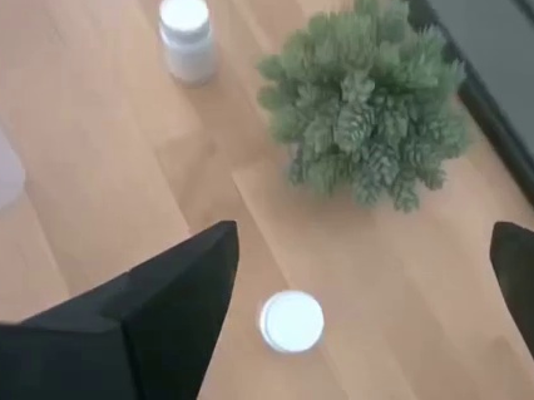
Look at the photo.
Input: If one arm comes in from the left edge of the photo and another from the right, which arm is nearer to the plant, left or right?
Output: right
Input: If you packed items into a bag while scanning the picture left to right, would the bottle at column 187, row 34 go in after the plant?
Output: no
